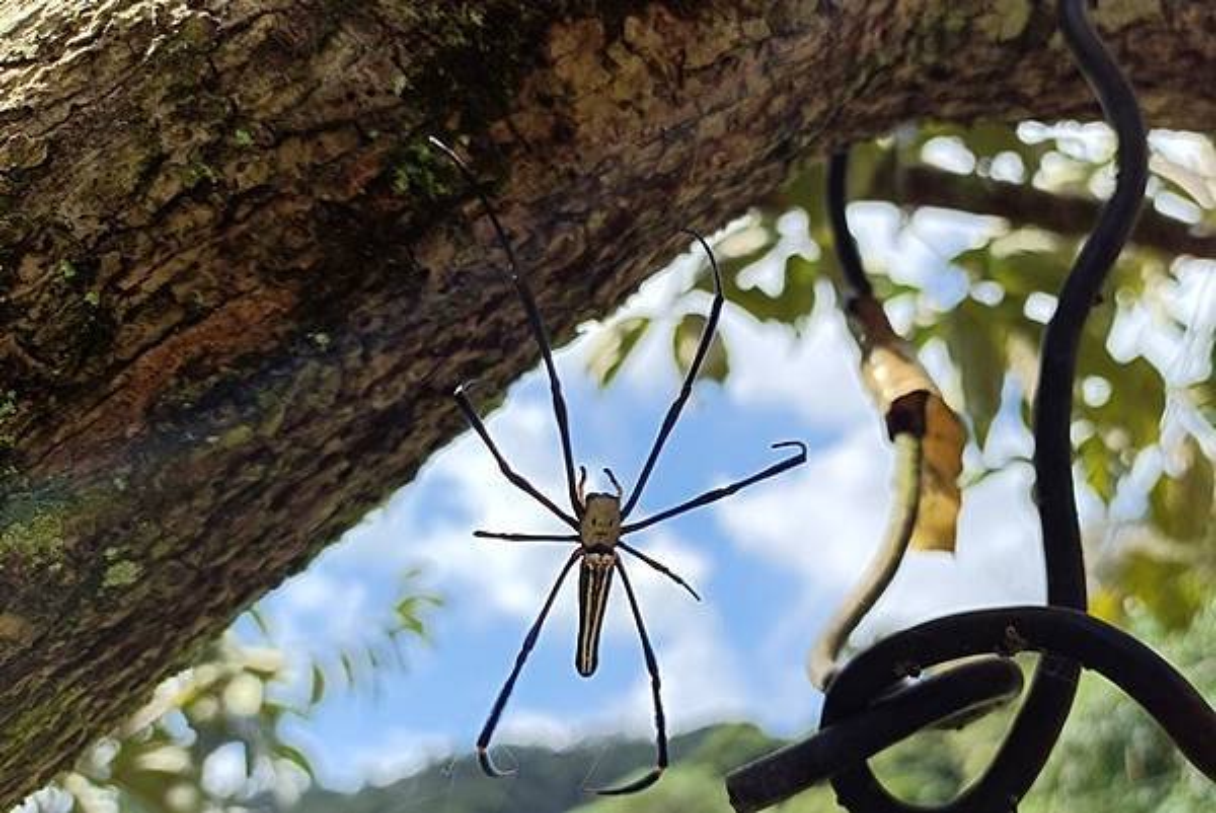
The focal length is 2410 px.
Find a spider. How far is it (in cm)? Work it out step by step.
Position in the image: (594, 513)
Edges: (442, 142), (613, 793)
Size in the image = sqrt((613 - 442)^2 + (793 - 142)^2) = 673 px
Actual size ≈ 15.5 cm
Distance = focal length * actual size / size in the image = 2410 * 15.5 / 673 = 55.5 cm
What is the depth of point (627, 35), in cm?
59.6
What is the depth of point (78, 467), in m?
0.551
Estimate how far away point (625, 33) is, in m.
0.596
